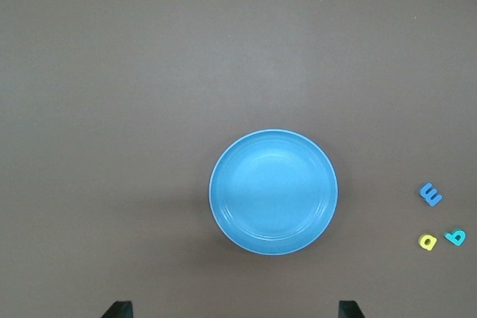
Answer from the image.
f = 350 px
1. Judging by the image, how wide do you think the blue plate is? Report lengths in metres.
around 0.196 m
